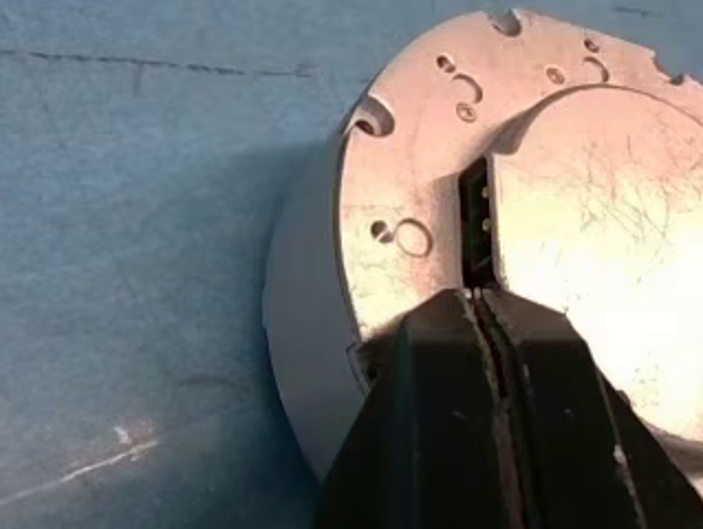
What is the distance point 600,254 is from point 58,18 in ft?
0.309

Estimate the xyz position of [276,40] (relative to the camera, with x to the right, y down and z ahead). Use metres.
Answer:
(-0.014, -0.043, 0.163)

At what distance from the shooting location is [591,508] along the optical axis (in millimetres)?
63

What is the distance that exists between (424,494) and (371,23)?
0.436ft

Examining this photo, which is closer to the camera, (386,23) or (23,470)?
(23,470)

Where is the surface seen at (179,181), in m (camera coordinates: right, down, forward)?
(-0.027, -0.013, 0.139)

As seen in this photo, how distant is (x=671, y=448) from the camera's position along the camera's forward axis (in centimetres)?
10.6

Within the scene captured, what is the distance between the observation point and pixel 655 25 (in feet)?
0.746

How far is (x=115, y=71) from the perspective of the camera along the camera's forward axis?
142mm

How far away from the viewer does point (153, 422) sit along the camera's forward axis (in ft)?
0.394

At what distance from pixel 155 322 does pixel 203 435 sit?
0.018m

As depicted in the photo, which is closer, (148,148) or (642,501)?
(642,501)

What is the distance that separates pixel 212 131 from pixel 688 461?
0.090 meters

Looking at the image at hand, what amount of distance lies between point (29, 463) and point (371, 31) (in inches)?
4.27

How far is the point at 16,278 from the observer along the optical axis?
0.393 feet

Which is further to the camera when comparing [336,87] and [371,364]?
[336,87]

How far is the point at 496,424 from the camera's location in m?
0.071

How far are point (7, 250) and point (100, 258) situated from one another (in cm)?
1.3

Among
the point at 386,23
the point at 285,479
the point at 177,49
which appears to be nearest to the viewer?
the point at 285,479

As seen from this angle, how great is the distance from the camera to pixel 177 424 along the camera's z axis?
122mm

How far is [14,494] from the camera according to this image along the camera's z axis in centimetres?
10.8

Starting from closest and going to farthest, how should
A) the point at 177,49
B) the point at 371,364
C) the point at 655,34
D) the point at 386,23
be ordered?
1. the point at 371,364
2. the point at 177,49
3. the point at 386,23
4. the point at 655,34

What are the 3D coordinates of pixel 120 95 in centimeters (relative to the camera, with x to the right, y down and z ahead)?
(-3.7, -2.8, 14.1)
